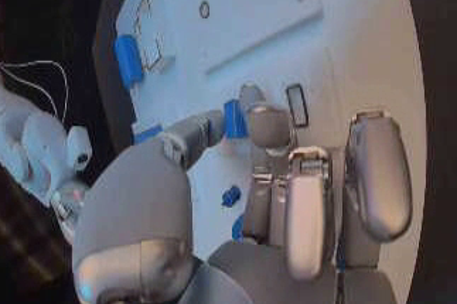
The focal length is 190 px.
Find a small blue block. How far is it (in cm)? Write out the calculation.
Location: (126, 53)
Endpoints: (122, 34), (134, 82)
Size in pixels = sqrt((134 - 122)**2 + (82 - 34)**2) = 49 px
Physical size ~ 6.4 cm
Depth = focal length * physical size / size in pixels = 190 * 6.4 / 49 = 24.8 cm
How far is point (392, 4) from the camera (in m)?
0.07
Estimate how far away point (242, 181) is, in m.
0.18
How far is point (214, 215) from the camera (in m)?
0.24
